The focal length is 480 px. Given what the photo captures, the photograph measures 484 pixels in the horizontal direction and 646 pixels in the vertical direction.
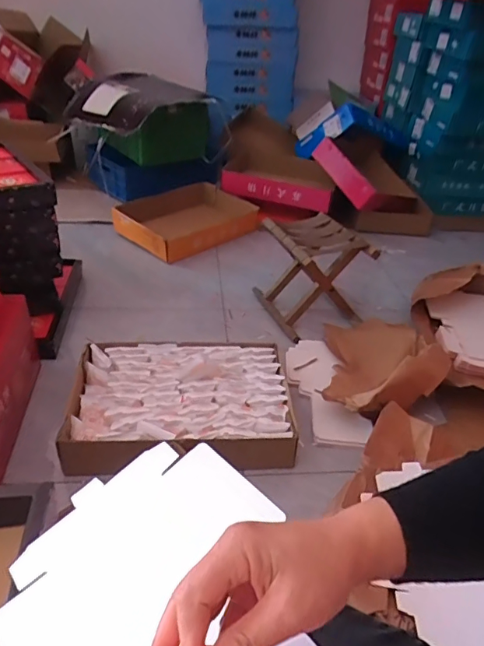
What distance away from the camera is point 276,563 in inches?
10.66

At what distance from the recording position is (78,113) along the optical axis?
6.371 feet

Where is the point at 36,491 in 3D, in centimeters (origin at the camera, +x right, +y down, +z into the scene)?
(-26.0, 21.4, 60.4)

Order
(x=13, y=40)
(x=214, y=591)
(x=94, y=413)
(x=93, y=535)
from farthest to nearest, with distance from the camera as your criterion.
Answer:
(x=13, y=40)
(x=94, y=413)
(x=93, y=535)
(x=214, y=591)

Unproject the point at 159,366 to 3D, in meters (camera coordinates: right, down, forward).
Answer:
(-0.189, 0.100, 1.099)

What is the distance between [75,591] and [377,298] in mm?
1334

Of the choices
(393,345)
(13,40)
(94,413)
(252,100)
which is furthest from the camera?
(252,100)

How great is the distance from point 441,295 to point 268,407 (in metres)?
0.763

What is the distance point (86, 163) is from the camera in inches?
86.55

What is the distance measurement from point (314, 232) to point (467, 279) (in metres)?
0.488

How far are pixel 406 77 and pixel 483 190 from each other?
25.45 inches

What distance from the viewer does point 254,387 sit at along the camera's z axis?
106.8 cm

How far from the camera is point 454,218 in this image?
226.0 centimetres

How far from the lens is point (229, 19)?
230.6 cm

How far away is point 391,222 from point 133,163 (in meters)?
1.138

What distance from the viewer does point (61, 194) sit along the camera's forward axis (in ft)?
7.547

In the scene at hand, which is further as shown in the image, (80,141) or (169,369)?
(80,141)

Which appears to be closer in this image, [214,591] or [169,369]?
[214,591]

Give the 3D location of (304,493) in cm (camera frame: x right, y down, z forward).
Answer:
(12.6, 34.1, 95.5)

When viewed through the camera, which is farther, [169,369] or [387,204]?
[387,204]

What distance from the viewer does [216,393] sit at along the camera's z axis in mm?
1045

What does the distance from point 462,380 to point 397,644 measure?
104.9 cm

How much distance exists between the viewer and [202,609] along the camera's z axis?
26.0 centimetres
